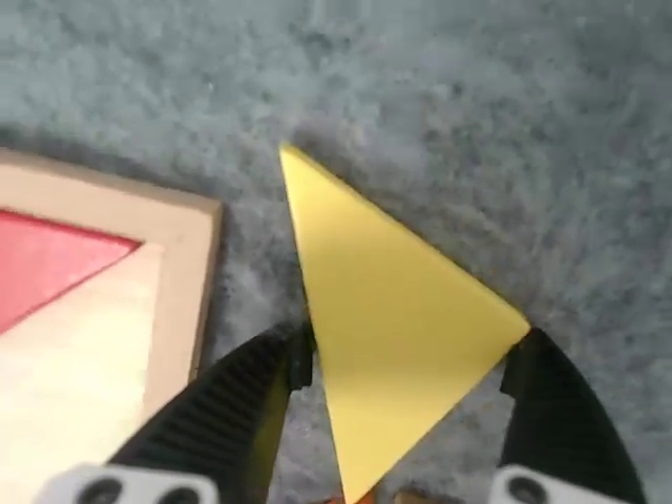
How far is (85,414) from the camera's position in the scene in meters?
0.12

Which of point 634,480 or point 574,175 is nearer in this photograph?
point 634,480

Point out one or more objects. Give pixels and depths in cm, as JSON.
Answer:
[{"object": "yellow triangle", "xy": [395, 314], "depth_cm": 10.6}]

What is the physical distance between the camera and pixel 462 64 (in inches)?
3.66

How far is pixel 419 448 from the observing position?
125 mm

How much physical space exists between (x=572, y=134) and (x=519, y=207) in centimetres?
1.8

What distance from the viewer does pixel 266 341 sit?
0.349 feet

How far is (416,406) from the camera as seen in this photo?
0.375ft

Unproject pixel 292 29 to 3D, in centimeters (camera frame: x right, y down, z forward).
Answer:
(-1.0, -4.3, 9.1)

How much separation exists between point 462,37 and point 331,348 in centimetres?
7.1

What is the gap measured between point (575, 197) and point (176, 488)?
9.3 centimetres

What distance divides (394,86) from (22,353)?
0.11 meters

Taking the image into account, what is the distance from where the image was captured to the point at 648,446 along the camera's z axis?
0.12 meters

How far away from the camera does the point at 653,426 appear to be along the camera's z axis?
0.12 metres

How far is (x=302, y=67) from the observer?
93 mm

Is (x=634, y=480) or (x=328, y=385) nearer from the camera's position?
(x=634, y=480)

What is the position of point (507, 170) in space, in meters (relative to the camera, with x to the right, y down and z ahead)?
(0.034, -0.017, 0.100)
